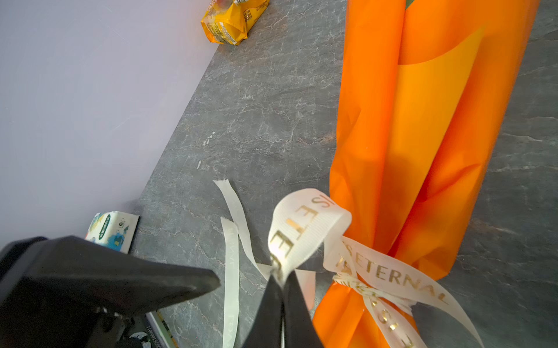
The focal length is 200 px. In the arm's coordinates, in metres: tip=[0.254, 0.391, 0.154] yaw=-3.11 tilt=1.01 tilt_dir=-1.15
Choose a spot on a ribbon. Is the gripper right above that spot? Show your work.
Ribbon: pixel (304, 229)
Spot straight below the gripper: (336, 272)
Error right in the picture ≈ 0.021 m, ignoring height (the point only appears left of the landing spot because of the viewpoint)
Error up in the picture ≈ 0.018 m
Picture right, in the arm's axes = (cos(yaw), sin(yaw)) = (cos(-3.11), sin(-3.11)) = (-1.000, -0.032)
Picture up, in the arm's axes = (-sin(yaw), cos(yaw)) = (0.032, -1.000)
Move = error right · picture right + error up · picture up = 0.021 · (-1.000, -0.032) + 0.018 · (0.032, -1.000) = (-0.020, -0.019) m
New position = tip + move = (0.254, 0.391) + (-0.020, -0.019) = (0.234, 0.372) m
Distance to move = √((-0.020)² + (-0.019)²) = 0.028 m
Lined up (within 0.02 m)? 0.028 ≥ 0.02, so no
